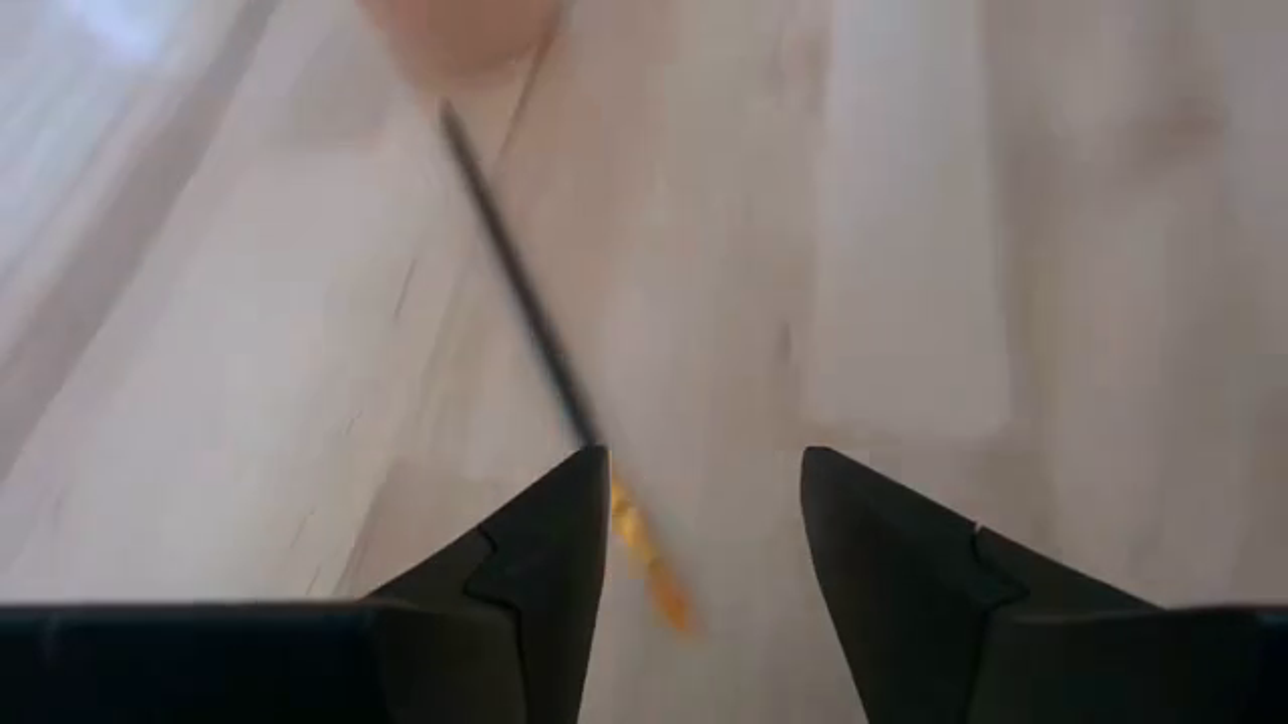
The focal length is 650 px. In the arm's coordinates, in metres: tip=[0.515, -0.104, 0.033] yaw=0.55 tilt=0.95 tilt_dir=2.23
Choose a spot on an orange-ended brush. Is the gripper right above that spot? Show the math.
Orange-ended brush: at (628, 519)
Going straight down, the gripper lands at: (720, 535)
Error right in the image: about -0.018 m
Error up in the image: about 0.004 m
Image right, in the arm's axes = (cos(yaw), sin(yaw)) = (cos(0.55), sin(0.55)) = (0.853, 0.523)
Image up, in the arm's axes = (-sin(yaw), cos(yaw)) = (-0.523, 0.853)
Move = error right * image right + error up * image up = -0.018 * (0.853, 0.523) + 0.004 * (-0.523, 0.853) = (-0.017, -0.006) m
Goal = tip + move = (0.515, -0.104) + (-0.017, -0.006) = (0.498, -0.110) m
Distance to move = sqrt((-0.017)^2 + (-0.006)^2) = 0.018 m
Lined up (within 0.02 m)? 0.018 < 0.02, so yes
